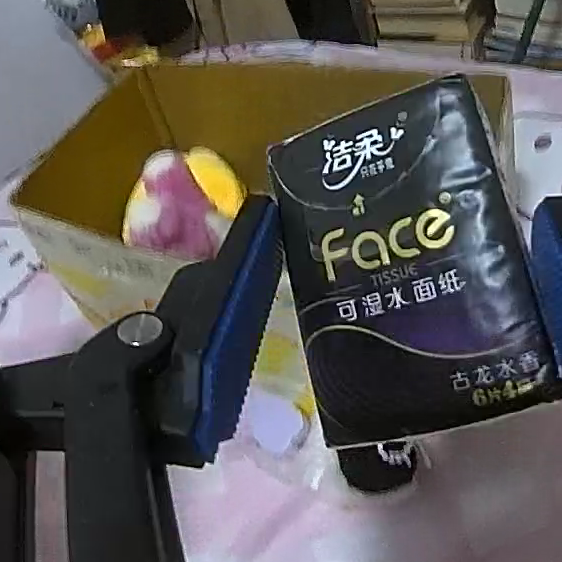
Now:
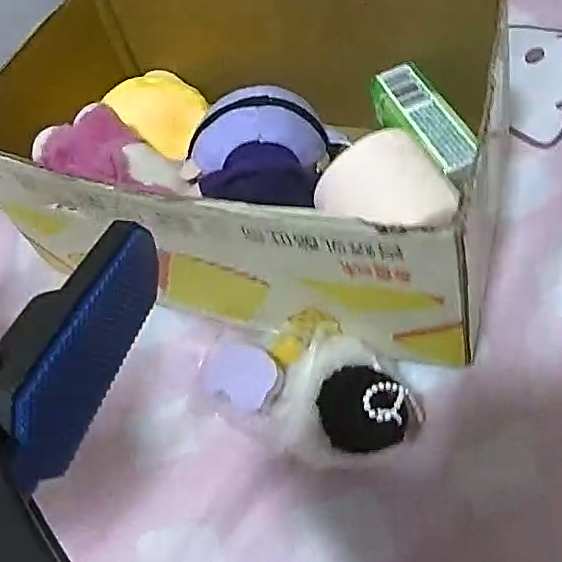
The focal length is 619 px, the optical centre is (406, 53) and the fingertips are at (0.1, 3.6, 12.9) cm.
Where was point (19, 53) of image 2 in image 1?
[71, 133]
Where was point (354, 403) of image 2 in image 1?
[369, 448]
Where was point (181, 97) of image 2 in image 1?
[219, 175]
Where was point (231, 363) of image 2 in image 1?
[261, 413]
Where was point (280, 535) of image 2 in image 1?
out of view
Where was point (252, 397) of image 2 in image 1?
[279, 442]
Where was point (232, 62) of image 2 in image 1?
[264, 145]
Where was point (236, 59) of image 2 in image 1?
[268, 142]
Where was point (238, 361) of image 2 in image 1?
[267, 411]
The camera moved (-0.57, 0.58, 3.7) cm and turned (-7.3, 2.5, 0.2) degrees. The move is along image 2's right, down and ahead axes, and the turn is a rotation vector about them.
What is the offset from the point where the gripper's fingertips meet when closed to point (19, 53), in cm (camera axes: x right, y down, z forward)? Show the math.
In image 1: (71, 133)
Lens distortion: too large to triangulate
Depth by eye ≈ 28.1 cm
Right of the camera ≈ -20.5 cm
Down from the camera ≈ 0.0 cm
Offset = (right, down, depth) - fingertips = (-20.5, 0.0, 28.1) - (0.1, 3.6, 12.9) = (-20.6, -3.6, 15.2) cm
Is that point where the fingertips would close? no
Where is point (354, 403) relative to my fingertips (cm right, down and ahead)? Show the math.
In image 1: (369, 448)
Lens distortion: too large to triangulate
Depth by eye ≈ 20.3 cm
Right of the camera ≈ -1.9 cm
Down from the camera ≈ 13.0 cm
Offset = (right, down, depth) - fingertips = (-1.9, 13.0, 20.3) - (0.1, 3.6, 12.9) = (-2.0, 9.4, 7.4) cm
Is that point where the fingertips would close? no
